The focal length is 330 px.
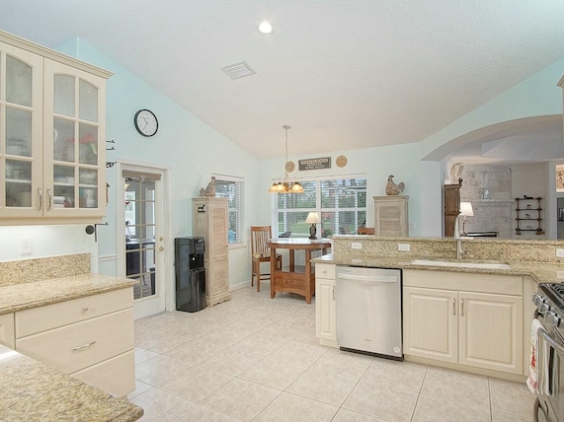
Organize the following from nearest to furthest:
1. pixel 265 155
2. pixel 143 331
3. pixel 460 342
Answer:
pixel 460 342, pixel 143 331, pixel 265 155

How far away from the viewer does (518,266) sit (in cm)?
273

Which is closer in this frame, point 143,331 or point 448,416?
point 448,416

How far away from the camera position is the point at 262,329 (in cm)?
386

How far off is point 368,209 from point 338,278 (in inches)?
117

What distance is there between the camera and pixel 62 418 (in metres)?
0.80

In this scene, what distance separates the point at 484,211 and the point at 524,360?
7.89 meters

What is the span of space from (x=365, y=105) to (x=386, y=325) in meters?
2.84

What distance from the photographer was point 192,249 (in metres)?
4.50

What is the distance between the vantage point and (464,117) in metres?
4.44

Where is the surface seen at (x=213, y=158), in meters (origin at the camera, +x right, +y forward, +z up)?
(-1.13, 5.47, 0.88)

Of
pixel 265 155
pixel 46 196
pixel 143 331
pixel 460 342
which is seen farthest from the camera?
pixel 265 155

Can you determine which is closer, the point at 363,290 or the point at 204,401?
the point at 204,401

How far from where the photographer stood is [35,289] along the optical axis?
2.08m

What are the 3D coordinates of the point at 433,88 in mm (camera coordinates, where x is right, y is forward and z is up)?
(1751, 3847, 1427)

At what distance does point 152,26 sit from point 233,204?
350 centimetres

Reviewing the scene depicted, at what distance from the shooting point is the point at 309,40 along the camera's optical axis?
3.22 m

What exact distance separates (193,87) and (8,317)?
340 cm

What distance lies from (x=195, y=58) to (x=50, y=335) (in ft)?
9.96

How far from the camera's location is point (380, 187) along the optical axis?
5765mm

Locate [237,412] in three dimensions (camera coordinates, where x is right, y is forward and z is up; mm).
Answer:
(-303, 2239, -1372)

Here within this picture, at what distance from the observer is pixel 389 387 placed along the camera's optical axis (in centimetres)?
255

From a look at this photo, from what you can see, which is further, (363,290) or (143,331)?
(143,331)
